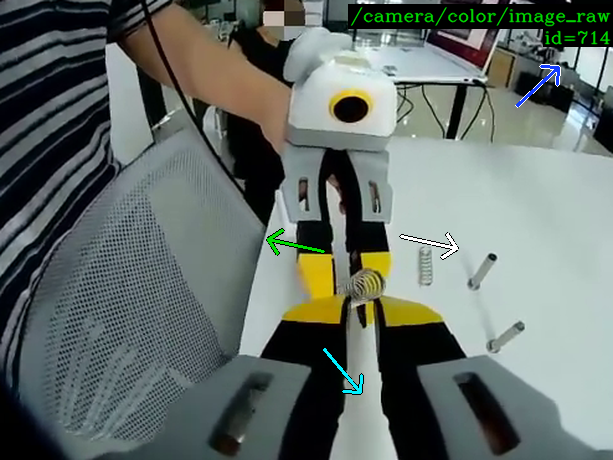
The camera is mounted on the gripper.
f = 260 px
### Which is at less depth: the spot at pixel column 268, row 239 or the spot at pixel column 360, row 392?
spot at pixel column 360, row 392

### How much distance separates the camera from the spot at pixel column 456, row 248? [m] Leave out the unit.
0.329

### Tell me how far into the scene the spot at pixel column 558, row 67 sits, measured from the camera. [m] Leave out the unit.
2.249

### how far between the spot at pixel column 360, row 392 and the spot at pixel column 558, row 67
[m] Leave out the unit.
5.518

